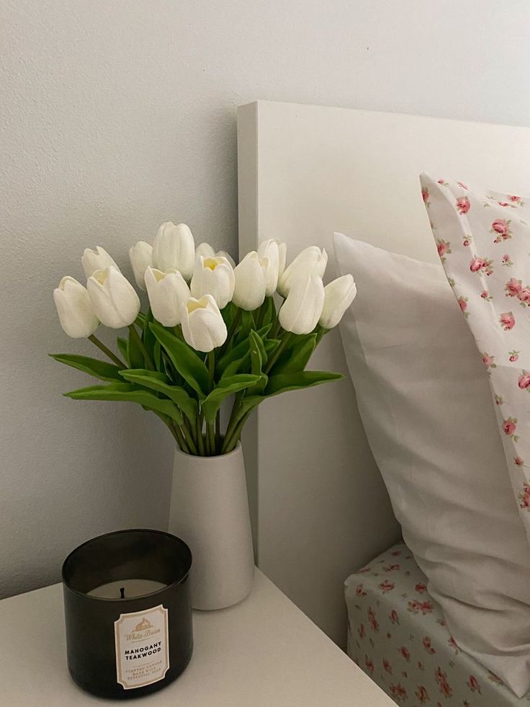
1. Need the closer of the black glass candle jar and the bed at x=412, y=639 to the camera.
the black glass candle jar
2. What is the depth value of the green leaf at x=127, y=396?
83.4 centimeters
3. I want to know how far the white ceramic vase is from the camera.
88.0 centimeters
4. Tell me: the candle label or the spot at x=165, y=128, which is nearer the camera?
the candle label
5. Calculate the distance from the white ceramic vase at x=213, y=525 to the bed at x=412, y=639.
25.5 centimeters
6. Relative to the camera, is the spot at x=330, y=536 nearer than the spot at x=165, y=120? True or false?
false
7. Say how far the candle label at x=142, y=647 is from the green leaf at x=127, y=396.
19.9 centimeters
